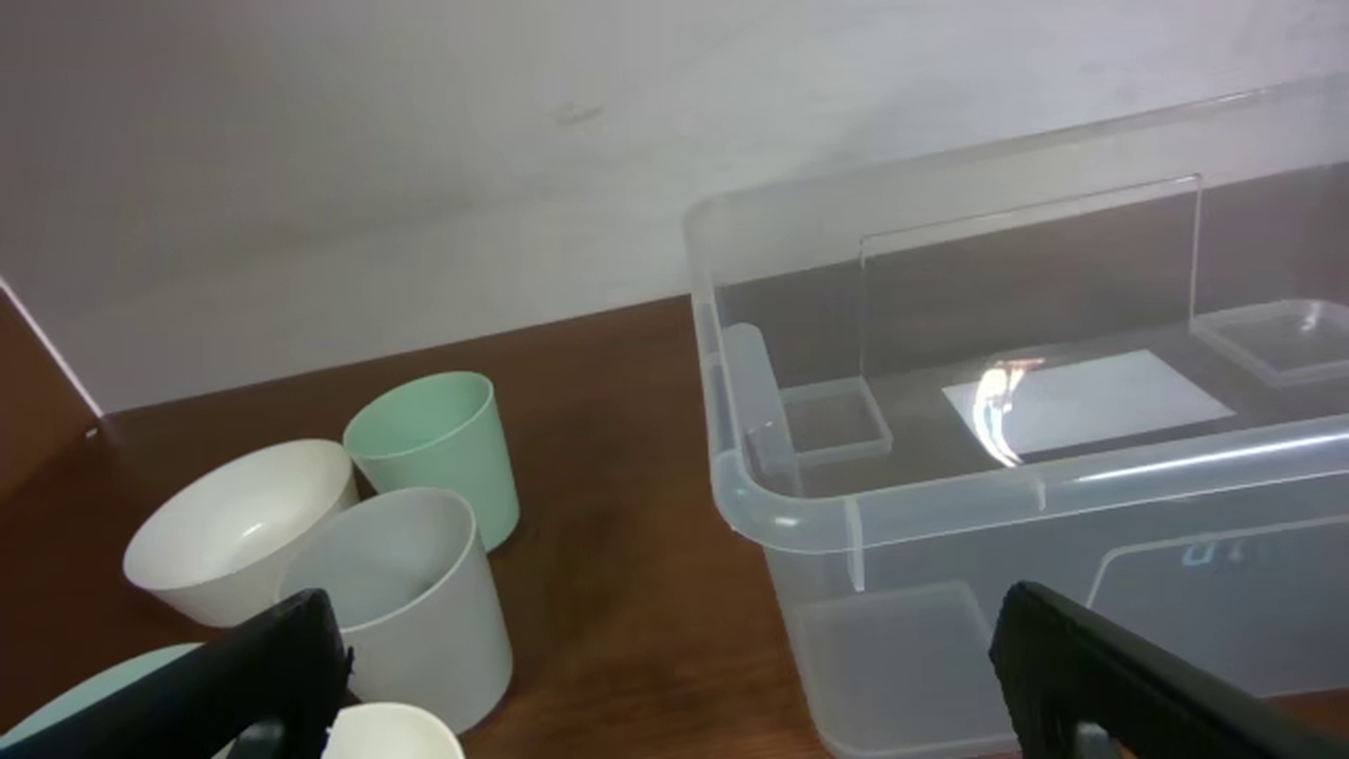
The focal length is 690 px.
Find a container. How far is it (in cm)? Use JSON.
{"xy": [1023, 323], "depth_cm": 41.9}
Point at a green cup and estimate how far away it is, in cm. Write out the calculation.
Location: (414, 456)
Edges: (372, 482), (505, 452)
Size in pixels = √((505 − 372)² + (482 − 452)²) = 136 px
Actual size ≈ 6.5 cm
Depth = focal length × actual size / size in pixels = 690 × 6.5 / 136 = 33.0 cm
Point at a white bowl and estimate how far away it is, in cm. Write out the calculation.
Location: (213, 545)
Edges: (174, 604), (308, 441)
Size in pixels = √((308 − 174)² + (604 − 441)²) = 211 px
Actual size ≈ 11.5 cm
Depth = focal length × actual size / size in pixels = 690 × 11.5 / 211 = 37.6 cm
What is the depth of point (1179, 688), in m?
0.064
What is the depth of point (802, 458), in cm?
38.6
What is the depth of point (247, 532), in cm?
41.0
